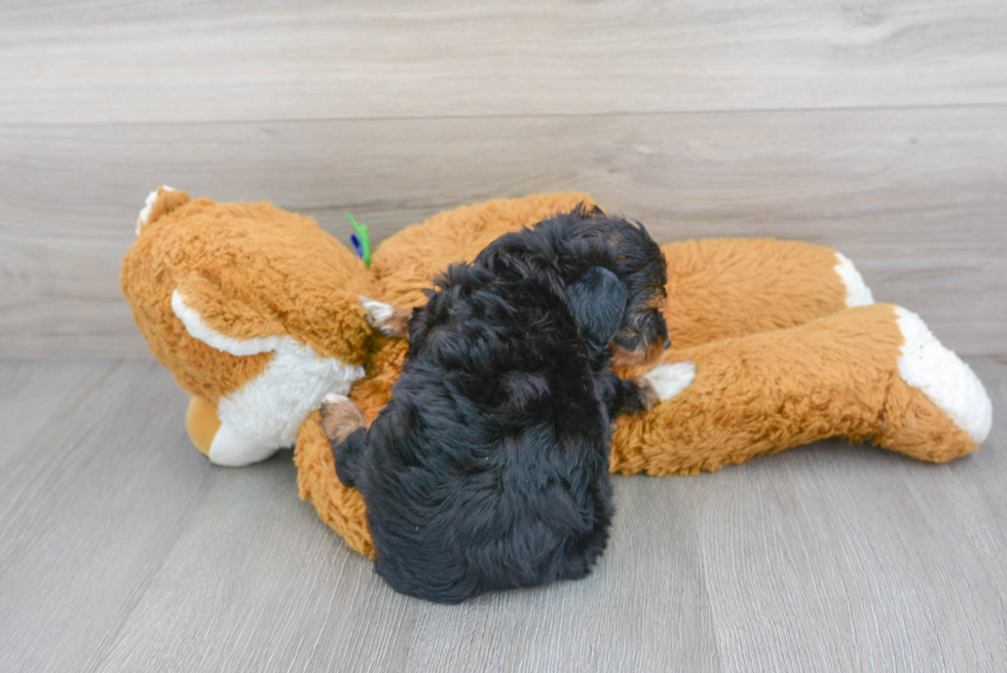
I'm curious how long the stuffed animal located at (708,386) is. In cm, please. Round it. I'd guess 59 cm.
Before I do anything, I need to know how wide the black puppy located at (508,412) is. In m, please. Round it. Best guess: 0.13 m.
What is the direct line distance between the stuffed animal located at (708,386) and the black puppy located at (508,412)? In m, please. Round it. approx 0.17 m
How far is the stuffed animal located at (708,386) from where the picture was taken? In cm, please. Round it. 63 cm from the camera.
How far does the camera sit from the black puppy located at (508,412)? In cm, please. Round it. About 52 cm from the camera.
